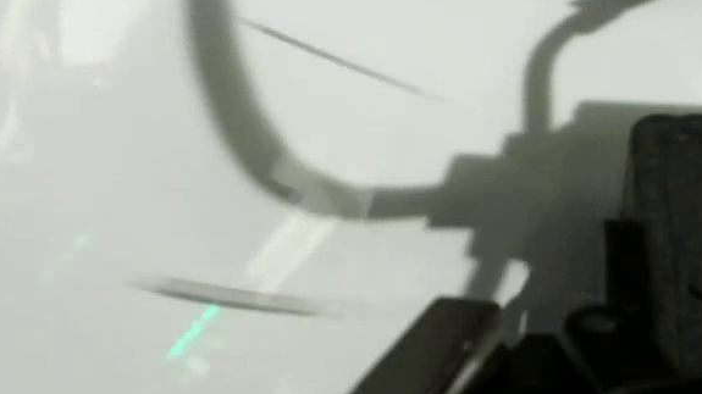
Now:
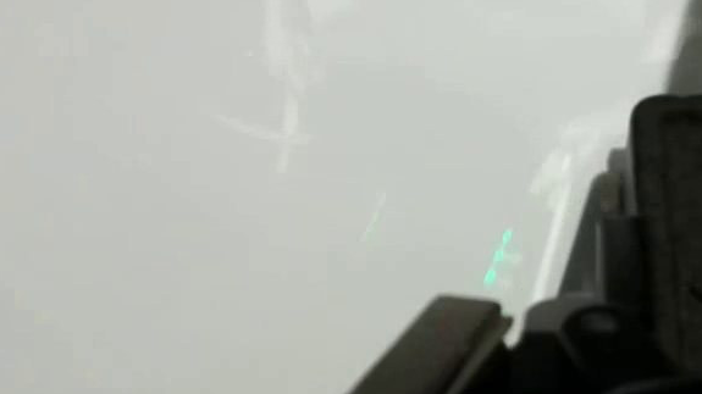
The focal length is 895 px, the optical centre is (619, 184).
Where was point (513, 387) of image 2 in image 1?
on the gripper
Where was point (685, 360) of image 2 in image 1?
on the gripper
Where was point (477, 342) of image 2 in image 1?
on the gripper
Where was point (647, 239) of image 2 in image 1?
on the gripper
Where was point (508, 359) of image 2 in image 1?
on the gripper
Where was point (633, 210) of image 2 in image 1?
on the gripper
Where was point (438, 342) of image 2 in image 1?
on the gripper
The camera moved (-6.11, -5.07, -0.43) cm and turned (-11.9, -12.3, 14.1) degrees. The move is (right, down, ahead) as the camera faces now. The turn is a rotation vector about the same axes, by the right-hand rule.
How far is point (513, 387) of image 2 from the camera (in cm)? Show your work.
Same point in image 1: it moves with the camera, so can't triangulate
Estimated depth: about 11.7 cm
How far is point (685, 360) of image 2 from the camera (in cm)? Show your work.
Same point in image 1: it moves with the camera, so can't triangulate
Estimated depth: about 14.4 cm
